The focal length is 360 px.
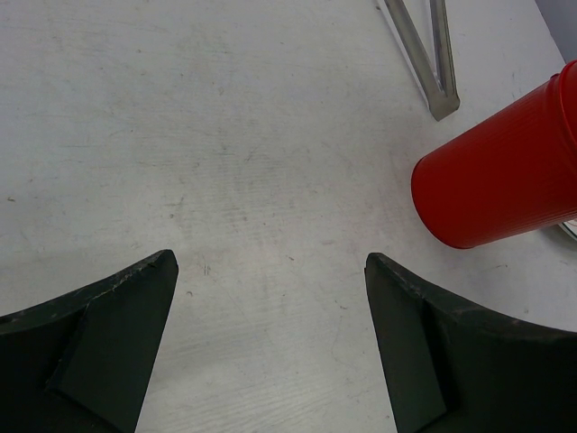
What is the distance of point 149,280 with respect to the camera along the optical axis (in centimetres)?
12.1

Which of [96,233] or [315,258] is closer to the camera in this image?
[96,233]

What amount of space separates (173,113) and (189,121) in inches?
0.53

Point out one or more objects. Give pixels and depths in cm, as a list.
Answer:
- lunch box (505,172): 26.5 cm

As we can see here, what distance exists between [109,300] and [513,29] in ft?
2.255

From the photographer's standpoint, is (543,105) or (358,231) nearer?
(543,105)

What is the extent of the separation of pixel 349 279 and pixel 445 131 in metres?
0.228

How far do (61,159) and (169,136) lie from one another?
0.074 m

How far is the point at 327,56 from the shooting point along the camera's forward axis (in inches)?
14.25

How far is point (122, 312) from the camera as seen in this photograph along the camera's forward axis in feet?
0.333

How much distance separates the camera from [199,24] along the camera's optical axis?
1.017 feet

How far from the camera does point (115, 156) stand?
0.809ft

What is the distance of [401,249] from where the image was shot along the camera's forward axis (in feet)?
1.056

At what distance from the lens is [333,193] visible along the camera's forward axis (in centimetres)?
31.1

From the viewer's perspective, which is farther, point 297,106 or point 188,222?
point 297,106

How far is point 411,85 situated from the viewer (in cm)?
40.2

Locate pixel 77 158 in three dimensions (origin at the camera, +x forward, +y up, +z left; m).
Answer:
(0.236, 0.041, 0.137)

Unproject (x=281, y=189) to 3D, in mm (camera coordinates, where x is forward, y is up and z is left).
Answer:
(291, 25, 0)
